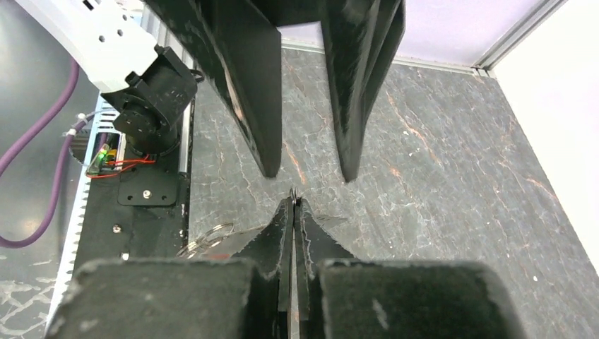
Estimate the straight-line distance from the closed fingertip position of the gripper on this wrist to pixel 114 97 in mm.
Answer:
263

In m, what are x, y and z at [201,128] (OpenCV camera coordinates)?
(-0.146, -0.063, 0.464)

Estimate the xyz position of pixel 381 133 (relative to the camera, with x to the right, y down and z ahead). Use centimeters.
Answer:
(15.1, -6.7, 55.6)

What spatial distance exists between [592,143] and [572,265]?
238 millimetres

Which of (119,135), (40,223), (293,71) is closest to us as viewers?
(40,223)

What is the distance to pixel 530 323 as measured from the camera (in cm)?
46.2

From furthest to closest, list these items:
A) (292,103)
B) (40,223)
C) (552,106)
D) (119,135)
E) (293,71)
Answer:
(552,106), (293,71), (292,103), (119,135), (40,223)

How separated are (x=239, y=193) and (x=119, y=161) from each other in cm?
16.0

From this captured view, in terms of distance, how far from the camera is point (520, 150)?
0.645 meters

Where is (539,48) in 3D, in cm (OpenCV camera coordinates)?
(53.9, -27.3, 67.6)

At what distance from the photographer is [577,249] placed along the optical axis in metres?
0.558

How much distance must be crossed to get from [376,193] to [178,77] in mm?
335

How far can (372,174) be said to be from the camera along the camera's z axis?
510mm

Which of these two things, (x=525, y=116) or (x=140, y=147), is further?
(x=525, y=116)

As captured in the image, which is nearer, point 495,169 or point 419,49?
point 495,169

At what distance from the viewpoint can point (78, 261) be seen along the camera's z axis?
1.115 ft

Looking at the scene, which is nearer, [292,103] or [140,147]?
[140,147]

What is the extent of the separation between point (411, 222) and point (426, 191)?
7.0cm

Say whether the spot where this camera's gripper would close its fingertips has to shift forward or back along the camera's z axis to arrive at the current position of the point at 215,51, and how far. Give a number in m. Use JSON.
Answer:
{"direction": "back", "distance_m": 0.037}

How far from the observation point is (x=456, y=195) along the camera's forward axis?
53.9 centimetres

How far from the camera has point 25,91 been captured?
1.356 feet

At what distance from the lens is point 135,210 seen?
38.2 cm

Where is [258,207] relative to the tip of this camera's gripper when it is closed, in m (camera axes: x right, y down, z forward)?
(-0.053, 0.036, 0.281)

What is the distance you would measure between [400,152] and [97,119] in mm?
484

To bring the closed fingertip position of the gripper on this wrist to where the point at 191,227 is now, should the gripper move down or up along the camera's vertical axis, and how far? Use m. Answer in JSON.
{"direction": "down", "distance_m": 0.056}

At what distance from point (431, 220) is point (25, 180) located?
0.569 m

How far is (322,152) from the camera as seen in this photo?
0.503 meters
